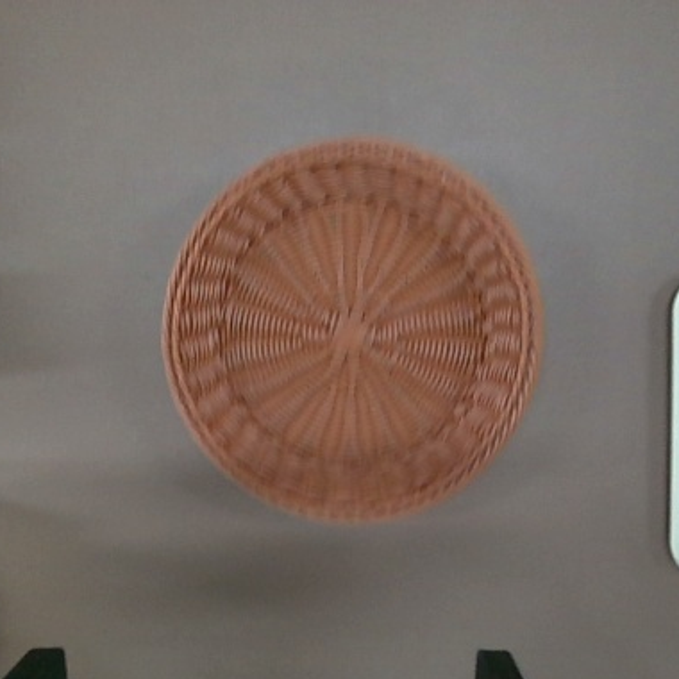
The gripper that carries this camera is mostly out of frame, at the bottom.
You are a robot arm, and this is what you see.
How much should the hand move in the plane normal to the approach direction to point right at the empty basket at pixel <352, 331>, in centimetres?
right by 3.5 cm and up by 7.1 cm
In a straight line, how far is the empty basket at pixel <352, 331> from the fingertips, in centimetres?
44.0 cm
